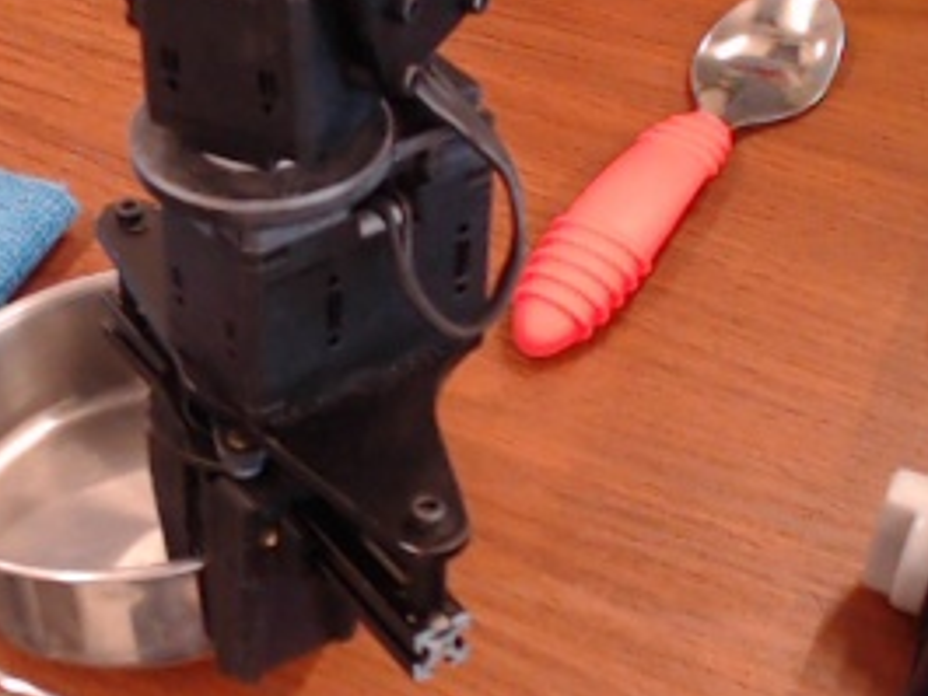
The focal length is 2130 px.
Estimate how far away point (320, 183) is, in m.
0.306
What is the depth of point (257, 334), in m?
0.323
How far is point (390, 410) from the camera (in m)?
0.334
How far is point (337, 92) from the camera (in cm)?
30.8
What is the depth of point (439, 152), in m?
0.323
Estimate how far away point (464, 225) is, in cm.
33.5
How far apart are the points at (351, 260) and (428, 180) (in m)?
0.017
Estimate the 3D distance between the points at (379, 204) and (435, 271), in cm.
2.0
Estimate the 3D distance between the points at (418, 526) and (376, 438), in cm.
2.0
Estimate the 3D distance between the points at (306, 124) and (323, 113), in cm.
0.4
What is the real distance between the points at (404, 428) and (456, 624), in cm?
3.1
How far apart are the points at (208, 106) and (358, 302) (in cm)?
4.4
